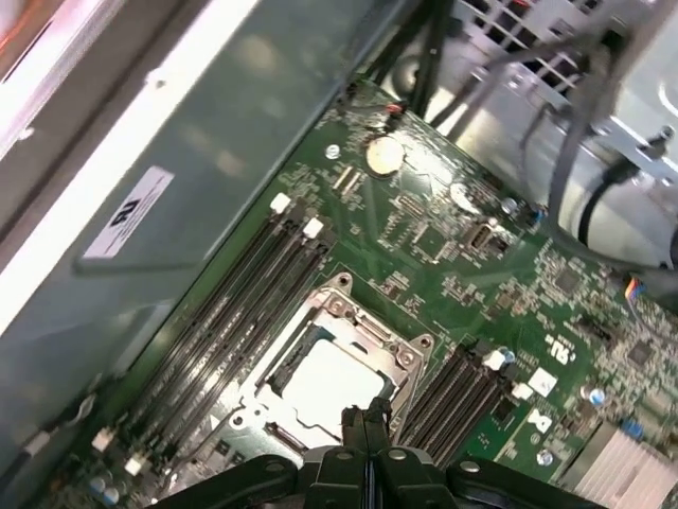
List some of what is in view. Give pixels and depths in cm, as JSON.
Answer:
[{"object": "metal-framed socket", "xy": [336, 318], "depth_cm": 22.2}, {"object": "cpu", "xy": [334, 384], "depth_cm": 22.0}]

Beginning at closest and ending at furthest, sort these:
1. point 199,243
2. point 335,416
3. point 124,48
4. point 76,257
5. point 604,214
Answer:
point 124,48 < point 76,257 < point 199,243 < point 335,416 < point 604,214

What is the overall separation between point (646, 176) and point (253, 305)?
241mm

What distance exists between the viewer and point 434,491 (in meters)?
0.089

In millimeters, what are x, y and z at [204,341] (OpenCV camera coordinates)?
(-71, 44, 224)

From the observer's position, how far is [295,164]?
22.8 centimetres

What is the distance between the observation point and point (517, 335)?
233mm

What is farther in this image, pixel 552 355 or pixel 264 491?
pixel 552 355

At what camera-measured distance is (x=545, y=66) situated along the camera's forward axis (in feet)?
0.746

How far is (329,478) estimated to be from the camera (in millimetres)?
97

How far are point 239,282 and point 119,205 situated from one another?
0.395 ft

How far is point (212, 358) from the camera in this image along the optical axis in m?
0.224

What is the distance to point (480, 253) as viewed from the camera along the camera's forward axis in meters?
0.232

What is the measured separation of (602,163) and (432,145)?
0.106 meters

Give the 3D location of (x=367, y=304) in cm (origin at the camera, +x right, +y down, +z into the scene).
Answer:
(1.6, 2.4, 23.0)

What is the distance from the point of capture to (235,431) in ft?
0.745

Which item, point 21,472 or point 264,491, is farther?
point 21,472

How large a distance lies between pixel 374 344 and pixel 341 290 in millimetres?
34
